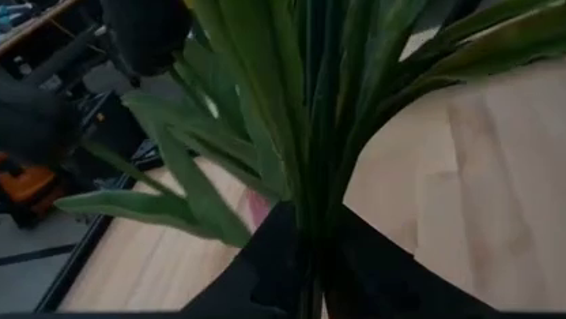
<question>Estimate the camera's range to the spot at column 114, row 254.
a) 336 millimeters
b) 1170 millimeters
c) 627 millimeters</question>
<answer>c</answer>
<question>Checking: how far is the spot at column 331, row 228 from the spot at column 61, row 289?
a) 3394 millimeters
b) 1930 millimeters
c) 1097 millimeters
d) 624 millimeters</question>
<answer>d</answer>
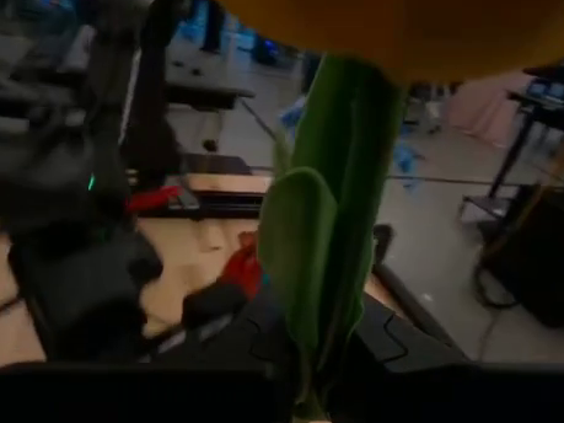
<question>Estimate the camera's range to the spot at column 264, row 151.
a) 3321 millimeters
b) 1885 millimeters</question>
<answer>a</answer>
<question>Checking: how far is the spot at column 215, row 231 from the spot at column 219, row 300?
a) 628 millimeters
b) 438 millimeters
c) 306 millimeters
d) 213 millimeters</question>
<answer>b</answer>
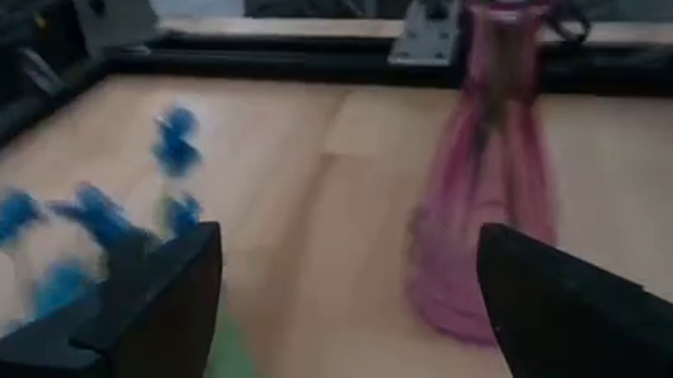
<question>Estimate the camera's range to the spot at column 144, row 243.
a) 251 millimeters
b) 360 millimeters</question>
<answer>a</answer>
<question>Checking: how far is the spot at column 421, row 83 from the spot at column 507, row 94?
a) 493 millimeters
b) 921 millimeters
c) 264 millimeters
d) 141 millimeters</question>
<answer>c</answer>
